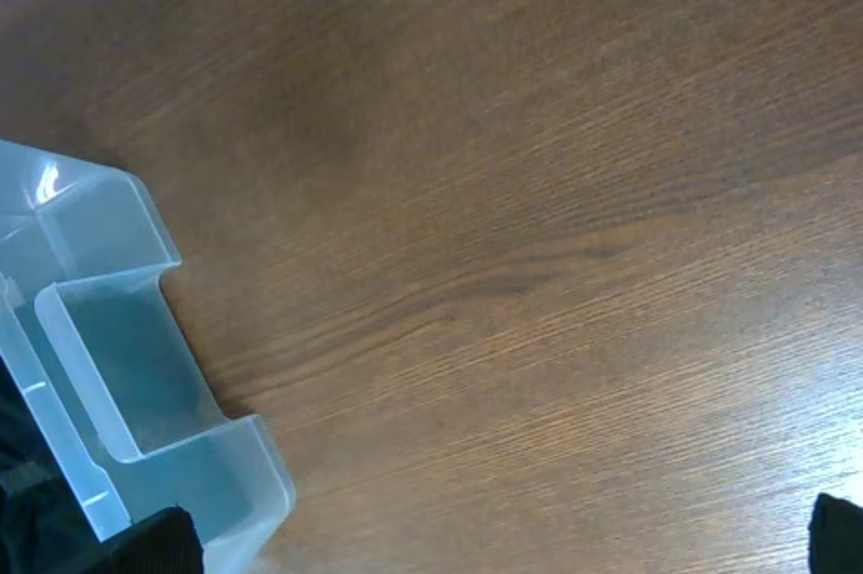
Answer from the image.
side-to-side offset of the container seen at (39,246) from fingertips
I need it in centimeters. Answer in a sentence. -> Measured sideways from the fingers, the position of the container seen at (39,246) is 28.3cm left.
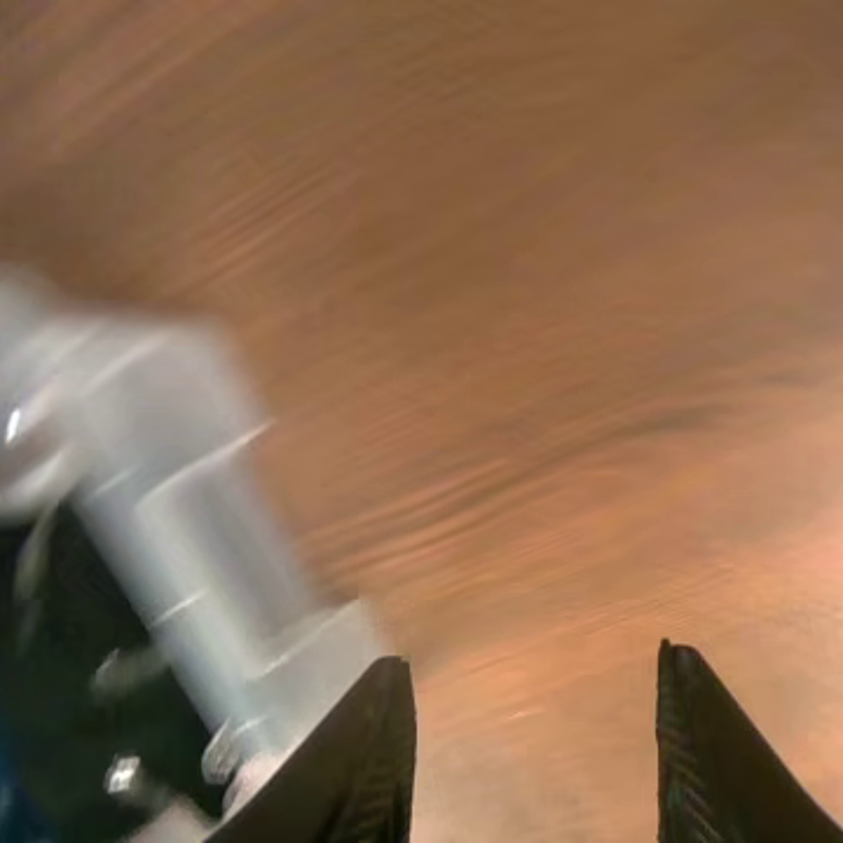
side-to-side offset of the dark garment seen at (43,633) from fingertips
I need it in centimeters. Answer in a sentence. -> Measured sideways from the fingers, the position of the dark garment seen at (43,633) is 24.6cm left.
